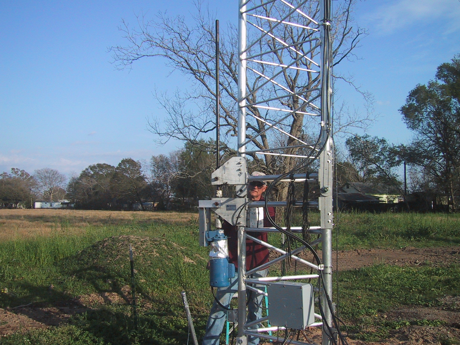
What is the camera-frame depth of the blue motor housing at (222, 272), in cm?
441.4
